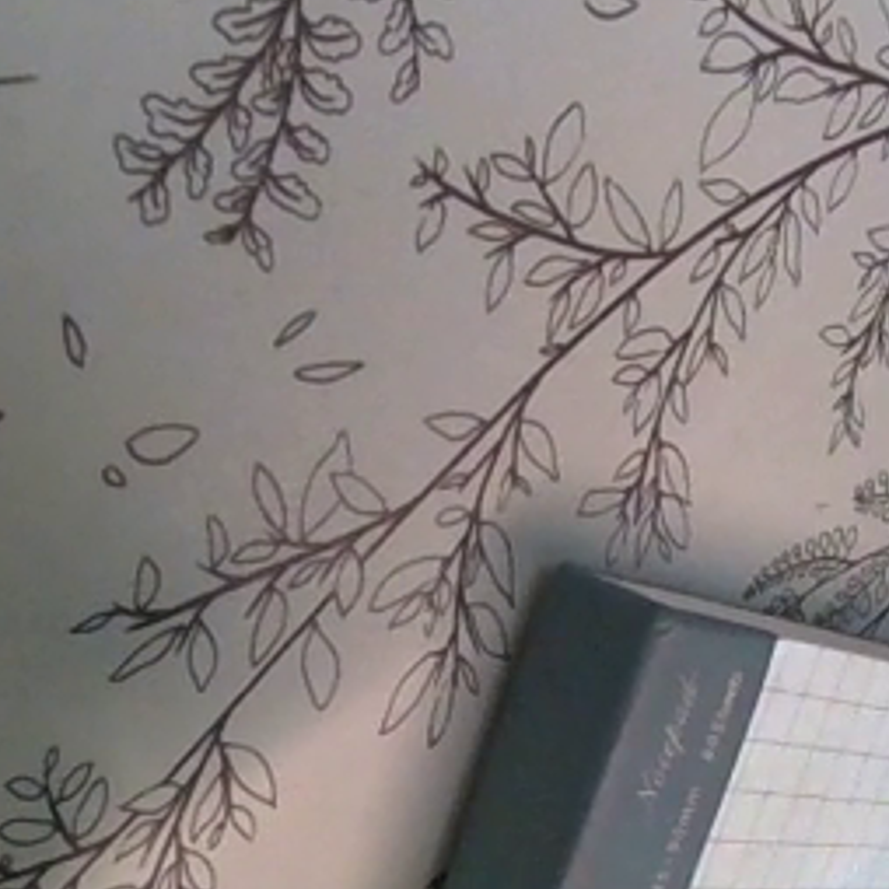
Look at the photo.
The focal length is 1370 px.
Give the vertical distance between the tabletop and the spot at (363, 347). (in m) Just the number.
0.000

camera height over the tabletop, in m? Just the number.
0.085

